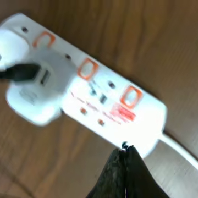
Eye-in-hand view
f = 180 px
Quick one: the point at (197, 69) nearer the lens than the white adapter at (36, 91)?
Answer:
no
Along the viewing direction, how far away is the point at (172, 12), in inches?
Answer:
roughly 7.1 in
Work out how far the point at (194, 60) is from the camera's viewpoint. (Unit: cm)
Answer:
roughly 18.1 cm
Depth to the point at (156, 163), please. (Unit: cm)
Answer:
roughly 20.5 cm
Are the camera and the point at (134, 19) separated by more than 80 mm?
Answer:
yes
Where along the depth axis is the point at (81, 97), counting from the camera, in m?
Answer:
roughly 0.183 m
